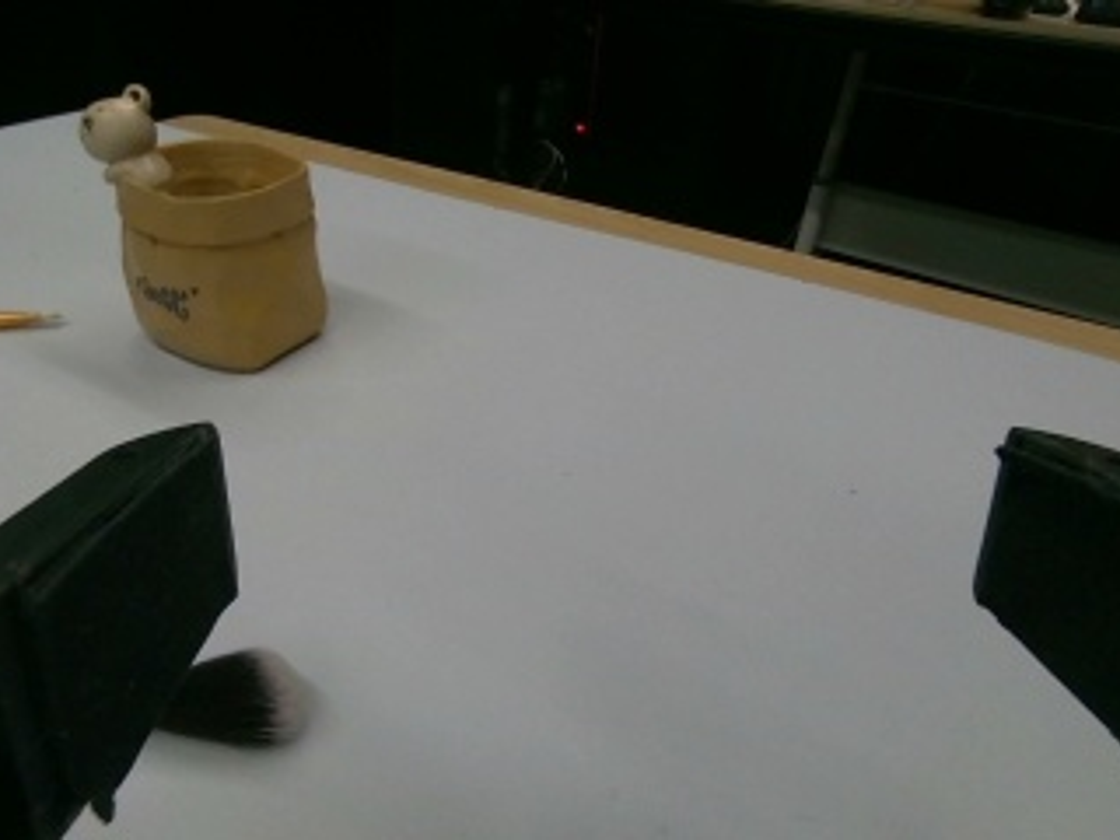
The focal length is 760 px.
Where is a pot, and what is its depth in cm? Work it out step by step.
Pixel: (218, 260)
Edges: (123, 268), (318, 244)
Apparent span = √((318 - 123)² + (268 - 244)²) = 196 px
True span ≈ 7.9 cm
Distance = focal length · true span / apparent span = 760 · 7.9 / 196 = 30.6 cm
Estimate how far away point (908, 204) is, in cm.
152.7
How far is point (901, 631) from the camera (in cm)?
22.2
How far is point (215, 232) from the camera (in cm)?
28.4
